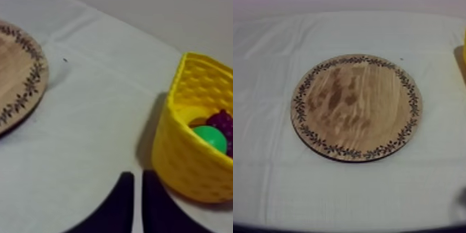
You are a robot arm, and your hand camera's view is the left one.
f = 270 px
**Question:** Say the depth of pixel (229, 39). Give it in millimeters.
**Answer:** 578 millimeters

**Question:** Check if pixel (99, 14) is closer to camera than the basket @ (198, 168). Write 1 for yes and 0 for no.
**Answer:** 0

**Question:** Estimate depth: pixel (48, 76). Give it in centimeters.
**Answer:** 39.3 centimeters

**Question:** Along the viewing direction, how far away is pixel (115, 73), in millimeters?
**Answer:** 473 millimeters

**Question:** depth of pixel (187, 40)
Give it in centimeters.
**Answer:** 61.3 centimeters

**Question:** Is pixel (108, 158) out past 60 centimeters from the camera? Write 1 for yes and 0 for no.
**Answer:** 0

